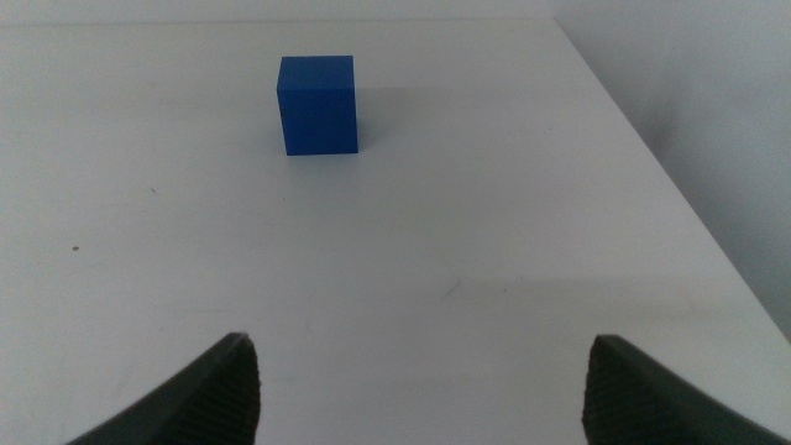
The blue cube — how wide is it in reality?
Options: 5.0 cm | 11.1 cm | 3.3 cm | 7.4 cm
5.0 cm
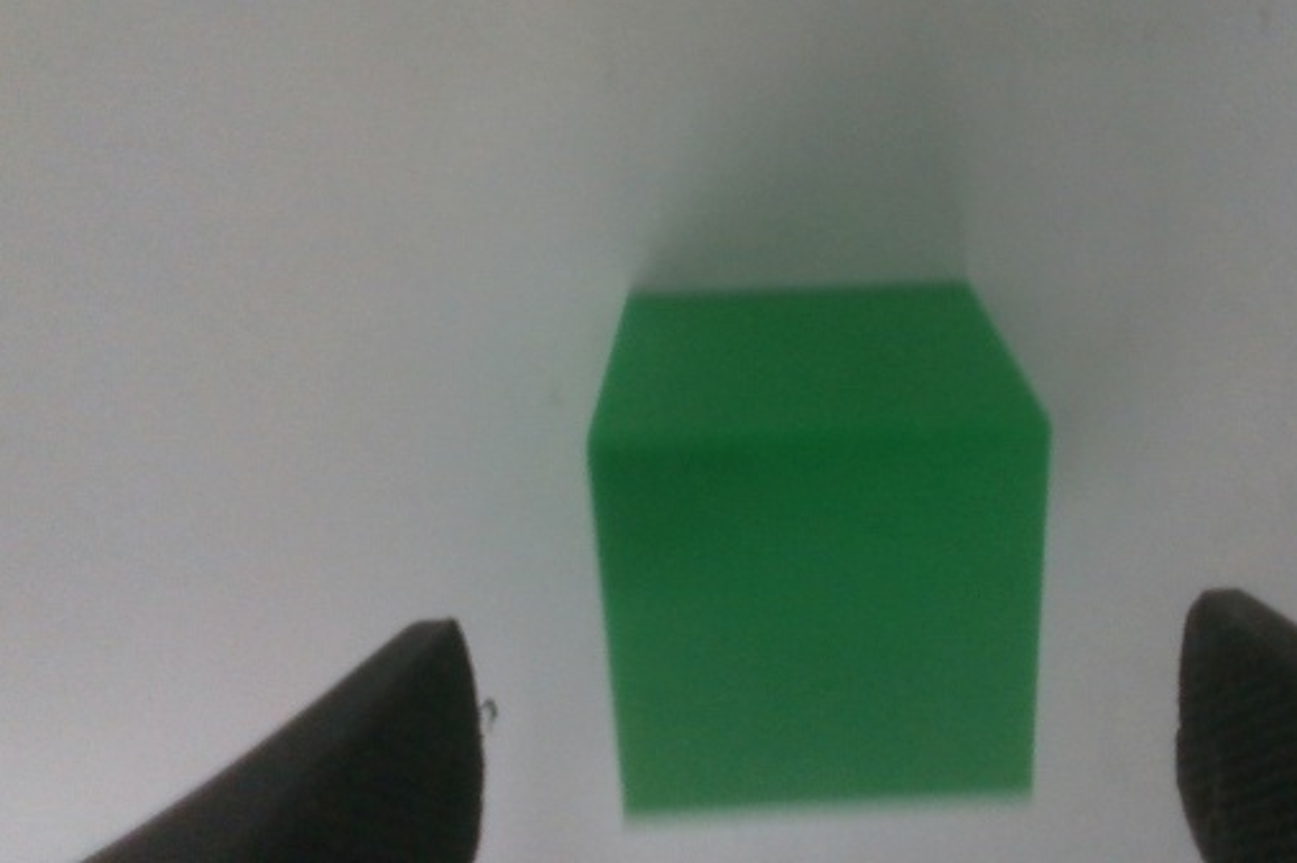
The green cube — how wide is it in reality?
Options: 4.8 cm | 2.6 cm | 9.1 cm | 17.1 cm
4.8 cm
